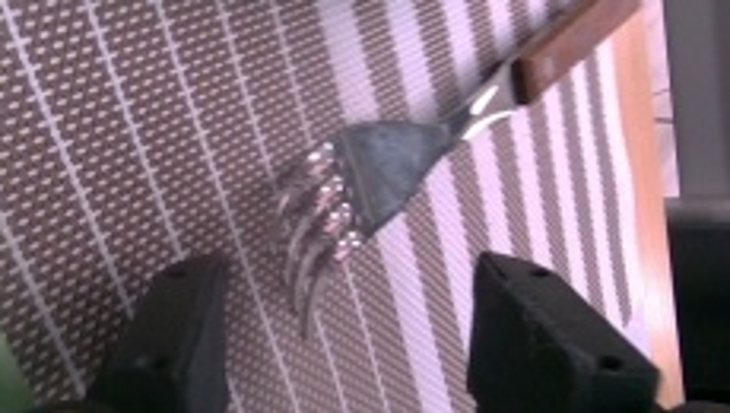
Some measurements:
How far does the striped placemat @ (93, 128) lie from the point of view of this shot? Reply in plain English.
Seen from the camera, the striped placemat @ (93, 128) lies at a depth of 10.2 centimeters.
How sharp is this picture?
It is rather soft and blurry, without much fine detail.
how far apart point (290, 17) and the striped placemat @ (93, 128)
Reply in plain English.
The striped placemat @ (93, 128) lies at a distance from point (290, 17) of about 4.8 centimeters.
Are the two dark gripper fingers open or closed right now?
They are open, with a wide gap between them.
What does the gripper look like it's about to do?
It seems to be getting ready to pick up the pronged metal utensil.
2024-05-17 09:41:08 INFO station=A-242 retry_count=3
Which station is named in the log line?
The log line names station A-242.
